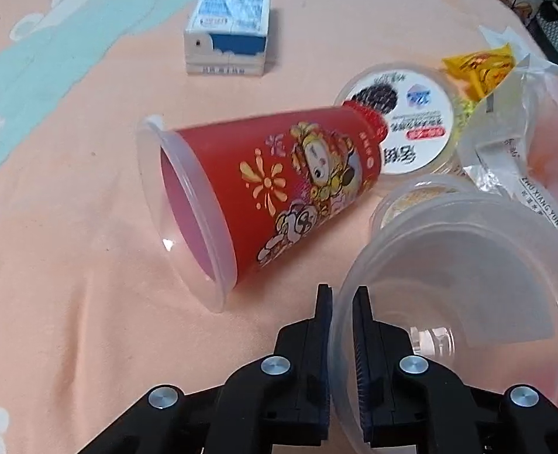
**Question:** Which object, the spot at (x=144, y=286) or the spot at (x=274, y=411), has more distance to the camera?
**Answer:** The spot at (x=144, y=286).

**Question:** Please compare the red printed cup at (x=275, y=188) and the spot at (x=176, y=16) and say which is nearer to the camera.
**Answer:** The red printed cup at (x=275, y=188).

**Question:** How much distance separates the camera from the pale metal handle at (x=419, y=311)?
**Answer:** I don't see a pale metal handle.

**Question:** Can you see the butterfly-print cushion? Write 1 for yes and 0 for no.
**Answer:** 0

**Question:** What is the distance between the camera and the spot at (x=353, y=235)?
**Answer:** ~213 millimeters.

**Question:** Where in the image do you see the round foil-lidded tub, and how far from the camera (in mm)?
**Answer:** (x=400, y=127), 208 millimeters

